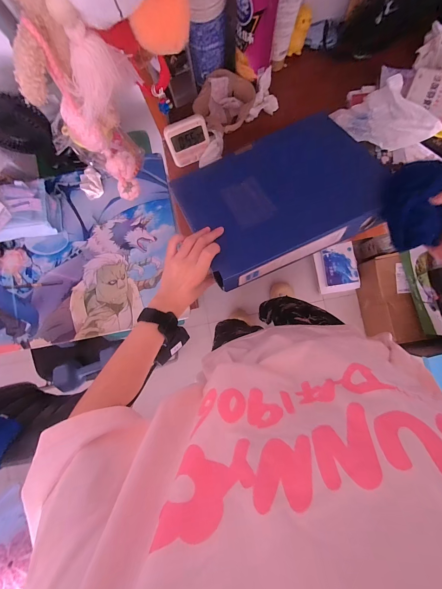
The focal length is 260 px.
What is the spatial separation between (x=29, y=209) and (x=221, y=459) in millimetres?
644

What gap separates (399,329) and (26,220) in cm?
131.7

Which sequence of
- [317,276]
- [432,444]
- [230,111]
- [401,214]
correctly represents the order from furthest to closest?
[317,276], [230,111], [401,214], [432,444]

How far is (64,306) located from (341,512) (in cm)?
65.3

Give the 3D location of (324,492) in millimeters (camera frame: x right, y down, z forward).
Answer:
(66, 126, 169)

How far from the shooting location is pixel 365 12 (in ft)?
1.70

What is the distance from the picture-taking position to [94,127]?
0.24 metres

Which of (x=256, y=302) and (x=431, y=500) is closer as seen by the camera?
(x=431, y=500)

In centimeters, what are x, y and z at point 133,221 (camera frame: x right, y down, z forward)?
(-20.7, -17.4, 63.1)

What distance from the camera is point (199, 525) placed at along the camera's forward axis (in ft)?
0.55

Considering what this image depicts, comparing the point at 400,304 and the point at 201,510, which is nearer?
the point at 201,510

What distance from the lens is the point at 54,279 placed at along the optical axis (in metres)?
0.64

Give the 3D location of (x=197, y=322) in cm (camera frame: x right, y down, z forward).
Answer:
(-12.6, 14.6, 139.8)

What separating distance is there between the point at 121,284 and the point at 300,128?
19.78 inches

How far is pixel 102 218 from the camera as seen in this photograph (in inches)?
24.92

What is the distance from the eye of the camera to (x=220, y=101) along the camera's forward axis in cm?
53.7

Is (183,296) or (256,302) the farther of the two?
(256,302)

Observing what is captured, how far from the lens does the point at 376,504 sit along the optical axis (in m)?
0.15

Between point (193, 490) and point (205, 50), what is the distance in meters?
0.65

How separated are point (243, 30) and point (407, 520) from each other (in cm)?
62.4

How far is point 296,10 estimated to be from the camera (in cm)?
46.0

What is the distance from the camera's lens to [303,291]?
137.7 cm

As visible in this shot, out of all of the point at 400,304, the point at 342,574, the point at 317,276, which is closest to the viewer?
the point at 342,574
